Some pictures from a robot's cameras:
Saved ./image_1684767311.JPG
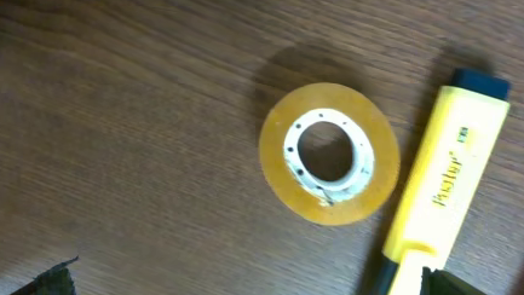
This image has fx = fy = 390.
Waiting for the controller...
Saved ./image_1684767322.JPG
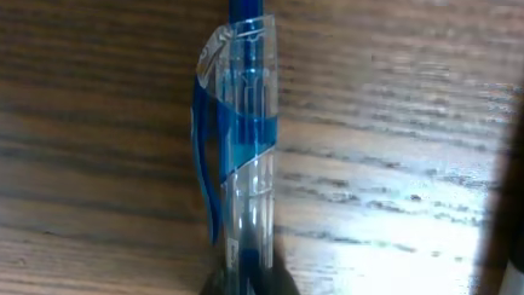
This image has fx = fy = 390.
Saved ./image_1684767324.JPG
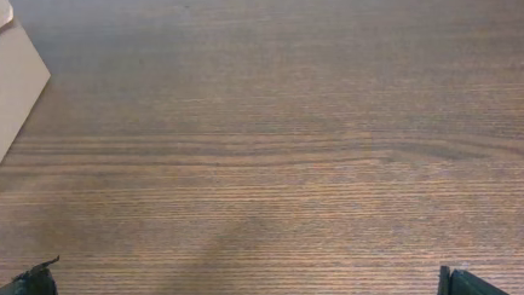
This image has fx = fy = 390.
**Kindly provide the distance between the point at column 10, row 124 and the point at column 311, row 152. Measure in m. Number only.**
0.226

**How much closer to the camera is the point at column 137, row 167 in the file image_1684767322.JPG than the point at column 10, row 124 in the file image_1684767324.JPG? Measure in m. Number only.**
0.203

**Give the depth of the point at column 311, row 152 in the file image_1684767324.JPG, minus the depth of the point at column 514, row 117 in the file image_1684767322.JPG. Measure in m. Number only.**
0.190

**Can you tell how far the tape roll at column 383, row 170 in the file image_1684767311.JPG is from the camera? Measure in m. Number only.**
0.156

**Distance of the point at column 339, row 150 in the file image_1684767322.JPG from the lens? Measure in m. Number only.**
0.086

